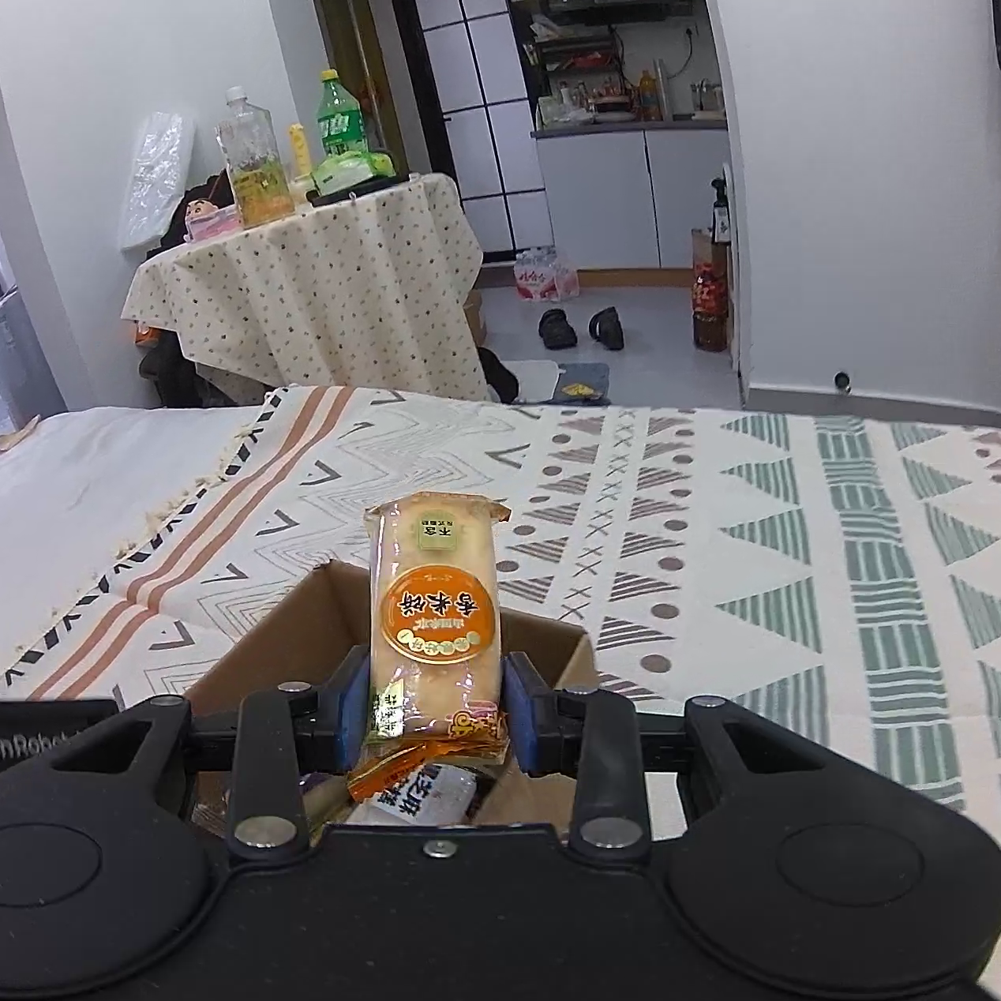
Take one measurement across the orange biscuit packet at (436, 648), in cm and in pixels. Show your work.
Actual span ~ 3.0 cm
Edges: (371, 644), (500, 653)
Span in pixels = sqrt((500 - 371)**2 + (653 - 644)**2) = 129 px
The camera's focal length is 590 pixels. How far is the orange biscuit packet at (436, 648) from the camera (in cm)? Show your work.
Distance = focal length * actual span / span in pixels = 590 * 3.0 / 129 = 13.7 cm
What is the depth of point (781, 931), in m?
0.036
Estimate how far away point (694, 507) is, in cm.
43.6
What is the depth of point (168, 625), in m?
0.455
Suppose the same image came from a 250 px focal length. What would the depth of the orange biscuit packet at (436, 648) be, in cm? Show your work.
Distance = focal length * actual span / span in pixels = 250 * 3.0 / 129 = 5.8 cm
